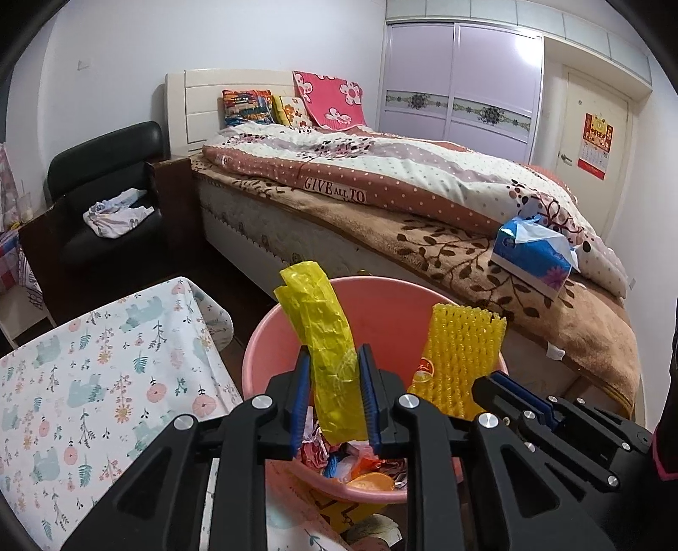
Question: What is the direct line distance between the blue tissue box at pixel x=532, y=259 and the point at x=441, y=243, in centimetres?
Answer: 16.4 centimetres

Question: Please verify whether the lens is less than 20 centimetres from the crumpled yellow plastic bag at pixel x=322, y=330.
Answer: Yep

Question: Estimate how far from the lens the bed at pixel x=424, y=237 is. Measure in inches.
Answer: 17.5 inches

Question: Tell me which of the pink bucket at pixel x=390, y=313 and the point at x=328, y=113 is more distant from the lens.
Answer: The point at x=328, y=113

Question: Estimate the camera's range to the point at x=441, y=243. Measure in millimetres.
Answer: 428 millimetres

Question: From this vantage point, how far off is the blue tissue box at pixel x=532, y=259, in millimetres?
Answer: 311 millimetres

